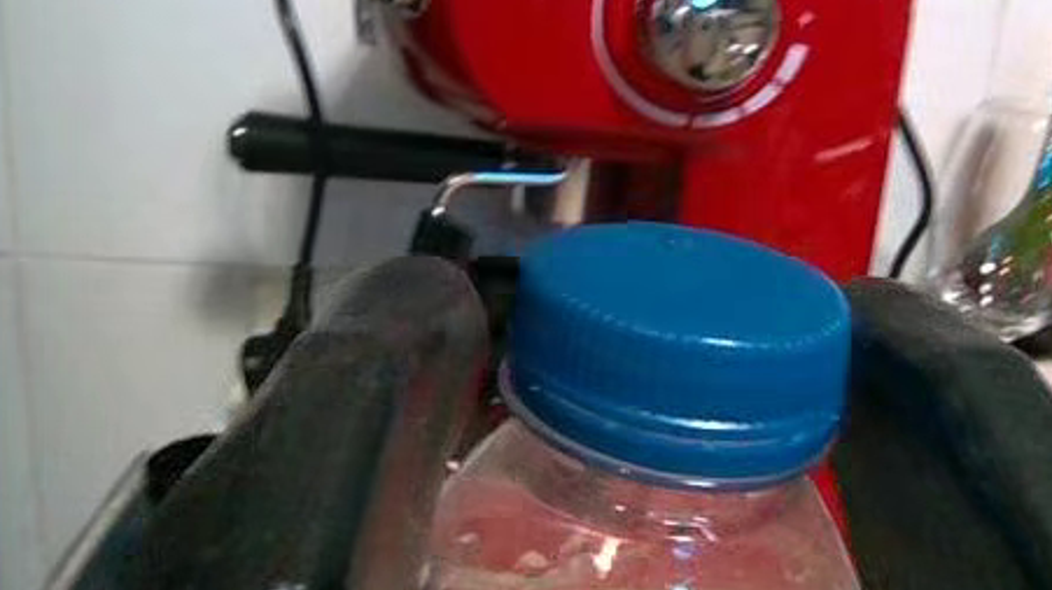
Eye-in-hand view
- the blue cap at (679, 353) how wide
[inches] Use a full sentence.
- From the image, the width of the blue cap at (679, 353) is estimated at 1.2 inches.
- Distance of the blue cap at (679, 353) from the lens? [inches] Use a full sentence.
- The z-distance from the camera to the blue cap at (679, 353) is 3.0 inches.
